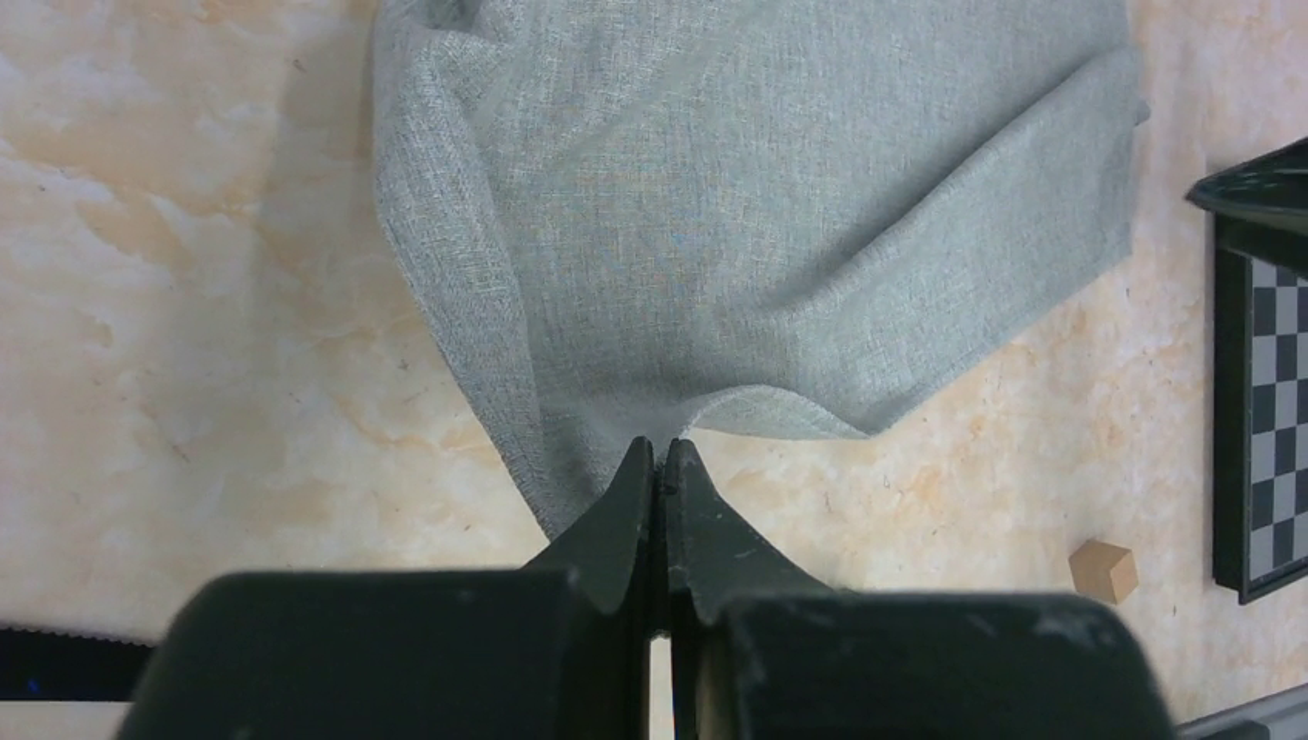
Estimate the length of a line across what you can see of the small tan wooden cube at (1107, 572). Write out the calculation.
Real size ≈ 4.0 cm
Opposite edges: (1070, 562), (1136, 581)
Size in pixels = sqrt((1136 - 1070)^2 + (581 - 562)^2) = 69 px
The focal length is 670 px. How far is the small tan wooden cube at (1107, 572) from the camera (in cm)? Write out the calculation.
Depth = focal length * real size / size in pixels = 670 * 4.0 / 69 = 38.8 cm
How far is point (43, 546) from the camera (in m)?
0.181
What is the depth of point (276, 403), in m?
0.206
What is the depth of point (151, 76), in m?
0.188
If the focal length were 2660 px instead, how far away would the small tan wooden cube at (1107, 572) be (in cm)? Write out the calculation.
Depth = focal length * real size / size in pixels = 2660 * 4.0 / 69 = 154.2 cm
